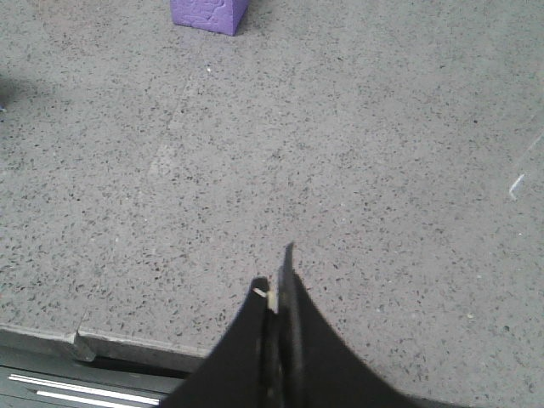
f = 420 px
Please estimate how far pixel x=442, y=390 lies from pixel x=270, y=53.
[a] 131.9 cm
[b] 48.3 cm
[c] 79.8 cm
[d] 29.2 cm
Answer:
d
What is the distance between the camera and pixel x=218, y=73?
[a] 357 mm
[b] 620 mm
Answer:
a
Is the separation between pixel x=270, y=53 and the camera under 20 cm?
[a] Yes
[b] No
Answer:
b
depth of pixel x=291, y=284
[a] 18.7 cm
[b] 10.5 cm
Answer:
b
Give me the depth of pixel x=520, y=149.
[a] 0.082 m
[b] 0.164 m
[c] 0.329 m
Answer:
c
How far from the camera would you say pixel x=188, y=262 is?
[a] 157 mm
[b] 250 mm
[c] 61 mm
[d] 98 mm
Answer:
b
